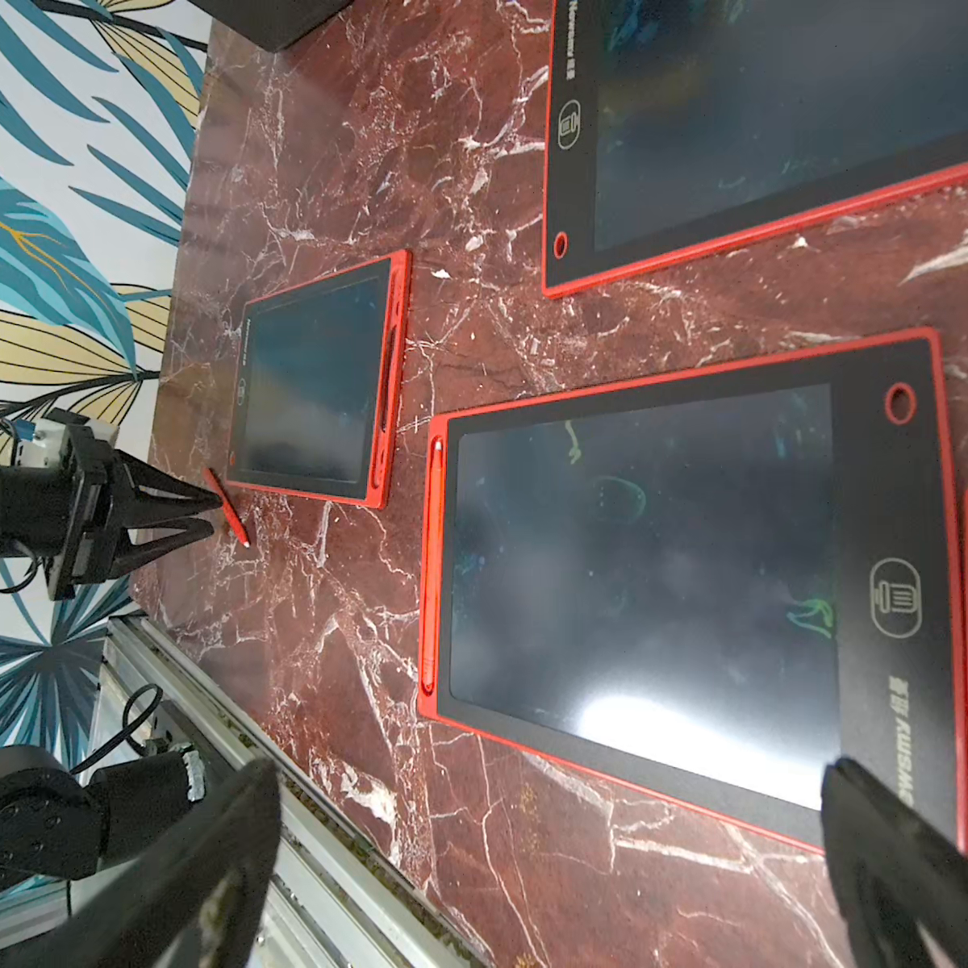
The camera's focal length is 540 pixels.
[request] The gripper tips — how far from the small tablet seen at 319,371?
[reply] About 13.3 in.
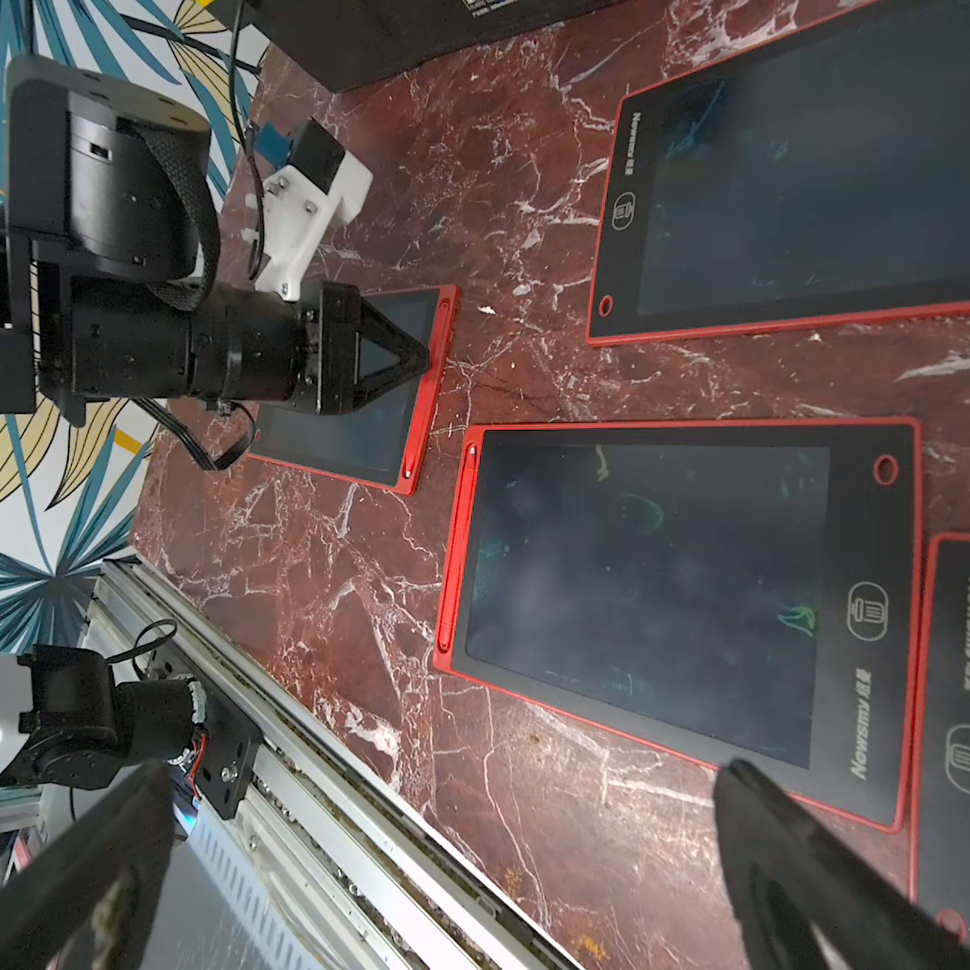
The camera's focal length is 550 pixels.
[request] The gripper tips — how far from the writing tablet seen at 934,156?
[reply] About 11.6 in.
